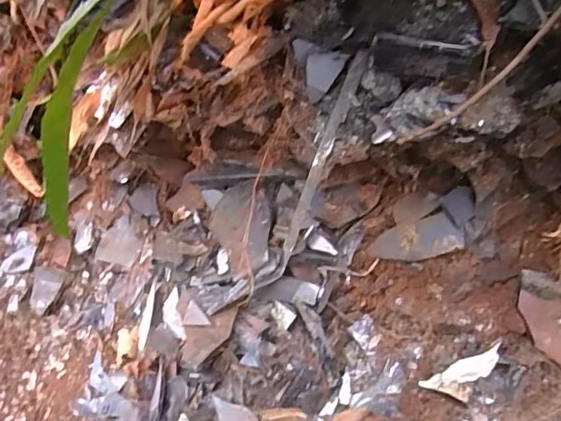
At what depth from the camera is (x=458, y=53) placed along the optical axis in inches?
19.48

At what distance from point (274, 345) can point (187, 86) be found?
38.8cm

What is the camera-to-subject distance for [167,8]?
0.724 metres

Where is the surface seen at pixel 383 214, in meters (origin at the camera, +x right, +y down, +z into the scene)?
(0.148, 0.006, 0.728)

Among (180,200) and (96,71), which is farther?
(180,200)

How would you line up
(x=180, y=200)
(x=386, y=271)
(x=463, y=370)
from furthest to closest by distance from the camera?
(x=180, y=200) > (x=386, y=271) > (x=463, y=370)

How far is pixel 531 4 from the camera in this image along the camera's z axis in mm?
487

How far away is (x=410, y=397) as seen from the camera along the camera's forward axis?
1.986 feet

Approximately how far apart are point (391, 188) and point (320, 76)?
7.59 inches

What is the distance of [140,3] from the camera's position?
0.683 meters

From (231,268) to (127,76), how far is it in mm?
321

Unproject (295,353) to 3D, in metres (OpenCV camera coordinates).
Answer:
(0.022, 0.199, 0.705)

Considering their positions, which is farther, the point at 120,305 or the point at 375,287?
the point at 120,305

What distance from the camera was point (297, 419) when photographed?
65.3cm

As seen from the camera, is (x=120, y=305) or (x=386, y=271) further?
(x=120, y=305)

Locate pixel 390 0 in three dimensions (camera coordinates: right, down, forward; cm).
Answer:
(12.3, -23.4, 56.4)

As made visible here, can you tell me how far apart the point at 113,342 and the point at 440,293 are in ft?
1.617

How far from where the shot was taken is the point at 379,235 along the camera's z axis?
693mm

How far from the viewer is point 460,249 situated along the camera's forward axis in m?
0.696

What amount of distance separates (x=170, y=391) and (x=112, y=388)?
4.43 inches

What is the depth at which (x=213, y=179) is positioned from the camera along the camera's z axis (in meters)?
0.847

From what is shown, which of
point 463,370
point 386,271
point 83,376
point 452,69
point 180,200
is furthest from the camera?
point 180,200

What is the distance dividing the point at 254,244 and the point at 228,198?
11.3cm
